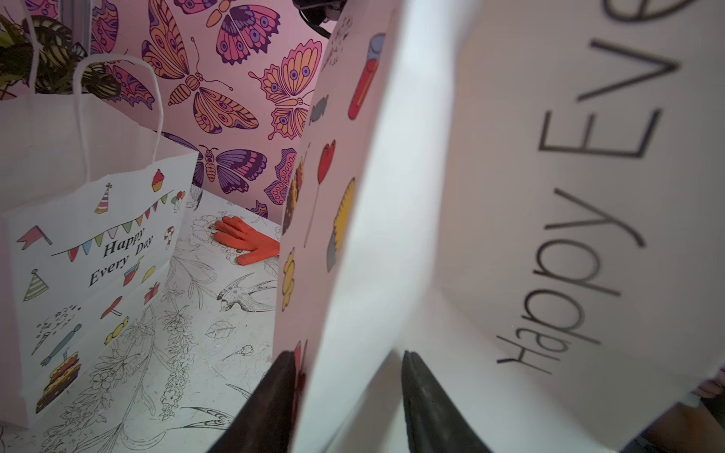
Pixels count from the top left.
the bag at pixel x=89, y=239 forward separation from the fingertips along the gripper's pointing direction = 14.2 cm.
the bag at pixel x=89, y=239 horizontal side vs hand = Left.
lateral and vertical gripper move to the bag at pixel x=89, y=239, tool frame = Left by 24.3 cm, down by 3.3 cm.
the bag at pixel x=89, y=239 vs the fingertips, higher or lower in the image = Higher.
